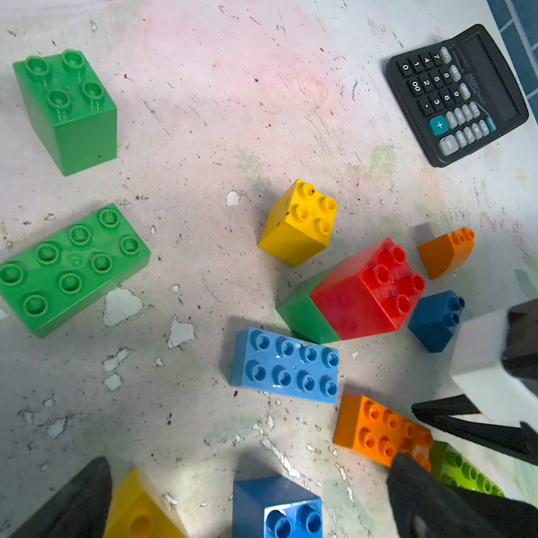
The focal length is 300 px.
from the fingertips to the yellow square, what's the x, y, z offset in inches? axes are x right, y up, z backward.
(1.1, 3.4, -3.2)
